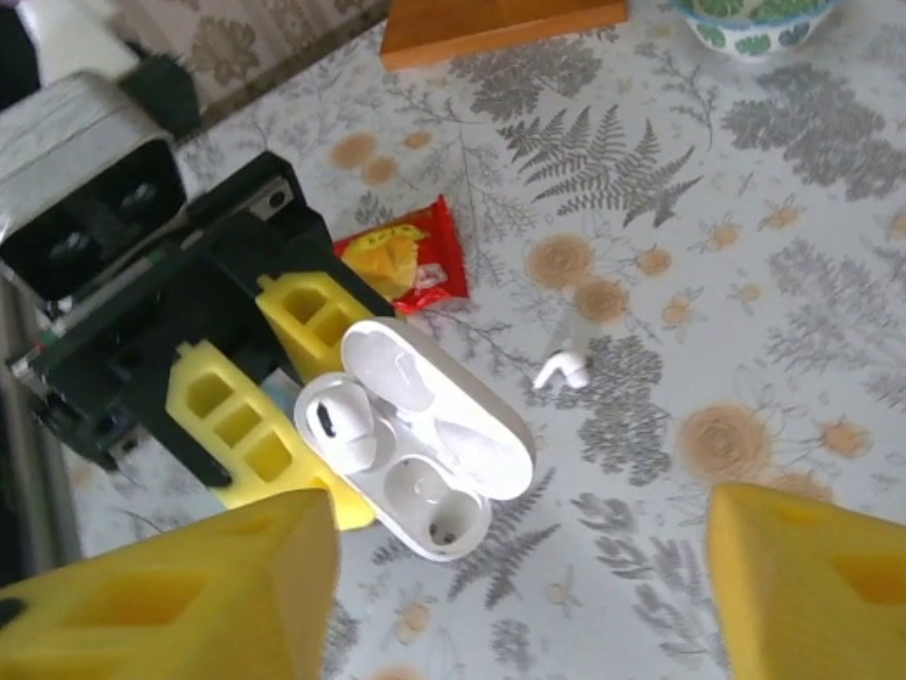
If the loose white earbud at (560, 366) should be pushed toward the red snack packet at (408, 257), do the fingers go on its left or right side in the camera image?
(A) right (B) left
A
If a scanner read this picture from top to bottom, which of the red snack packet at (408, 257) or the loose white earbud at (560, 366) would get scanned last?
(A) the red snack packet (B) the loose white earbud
B
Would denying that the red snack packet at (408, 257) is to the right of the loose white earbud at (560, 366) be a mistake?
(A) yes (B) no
B
